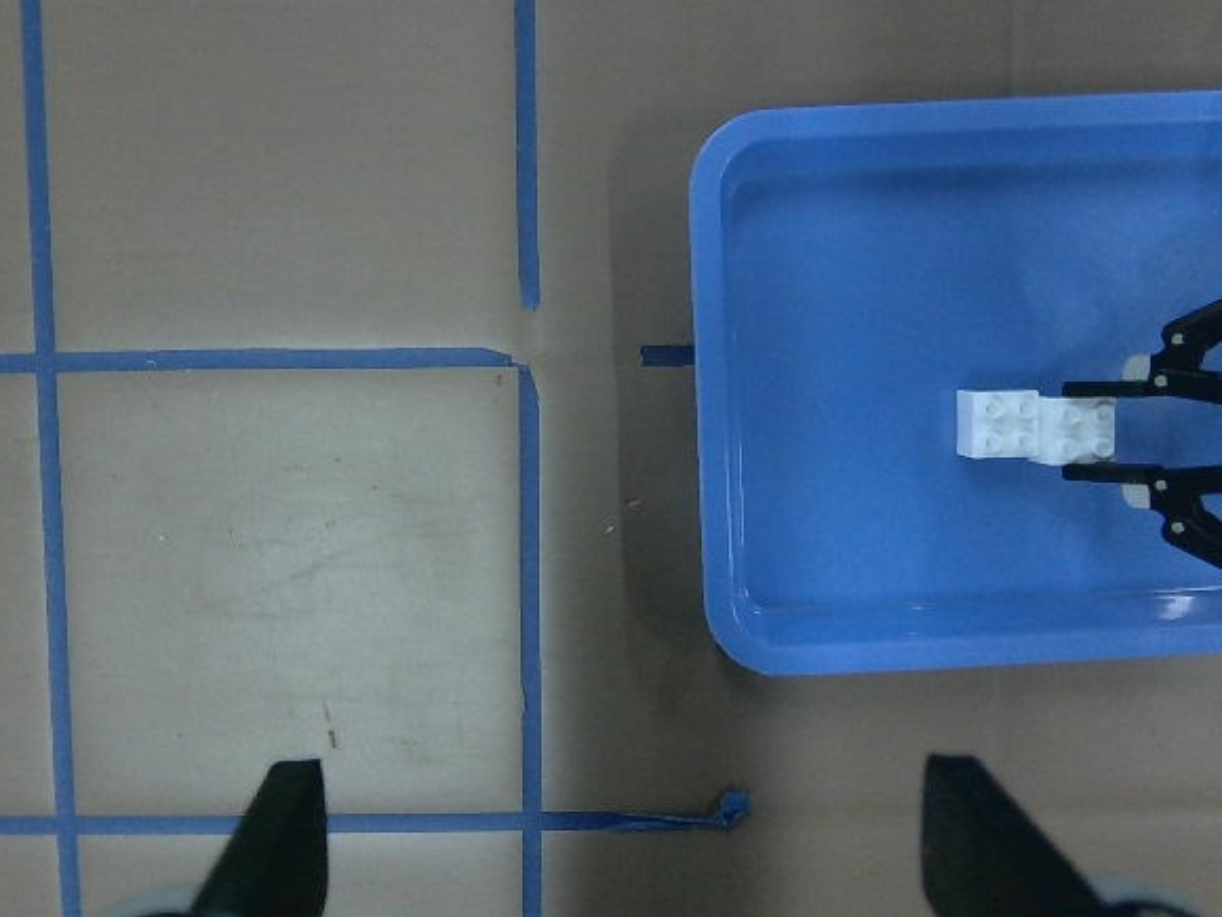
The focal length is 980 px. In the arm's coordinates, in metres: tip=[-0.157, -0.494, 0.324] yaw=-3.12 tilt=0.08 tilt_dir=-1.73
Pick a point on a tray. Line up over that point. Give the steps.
Tray: pixel (896, 256)
Spot straight below the gripper: (574, 509)
Gap right in the image ≈ 0.163 m
Gap up in the image ≈ 0.124 m
Image right, in the arm's axes = (cos(yaw), sin(yaw)) = (cos(-3.12), sin(-3.12)) = (-1.000, -0.022)
Image up, in the arm's axes = (-sin(yaw), cos(yaw)) = (0.022, -1.000)
Move = gap right × image right + gap up × image up = 0.163 × (-1.000, -0.022) + 0.124 × (0.022, -1.000) = (-0.160, -0.128) m
New position = tip + move = (-0.157, -0.494) + (-0.160, -0.128) = (-0.317, -0.622) m
Length of the move = √((-0.160)² + (-0.128)²) = 0.205 m
Lined up before the move (within 0.02 m)? 0.205 ≥ 0.02, so no
